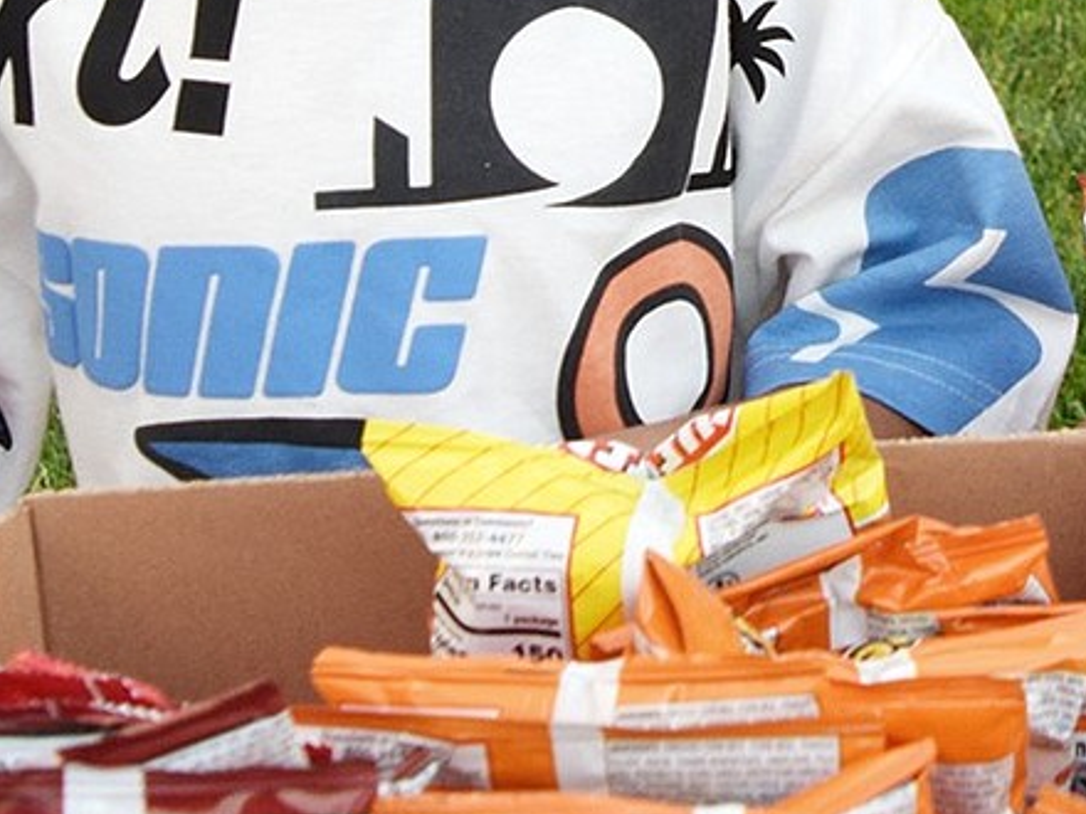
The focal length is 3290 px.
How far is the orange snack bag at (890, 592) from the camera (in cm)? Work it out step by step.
Endpoints: (733, 616), (1049, 542)
True size ≈ 12.8 cm
Size in the image = √((1049 − 733)² + (616 − 542)²) = 325 px
Depth = focal length × true size / size in the image = 3290 × 12.8 / 325 = 129.6 cm
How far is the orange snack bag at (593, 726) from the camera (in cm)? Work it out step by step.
Endpoints: (300, 726), (890, 737)
True size ≈ 20.1 cm
Size in the image = √((890 − 300)² + (737 − 726)²) = 590 px
Depth = focal length × true size / size in the image = 3290 × 20.1 / 590 = 112.1 cm
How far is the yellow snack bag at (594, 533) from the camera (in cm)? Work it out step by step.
Endpoints: (399, 514), (885, 467)
True size ≈ 19.5 cm
Size in the image = √((885 − 399)² + (514 − 467)²) = 488 px
Depth = focal length × true size / size in the image = 3290 × 19.5 / 488 = 131.5 cm
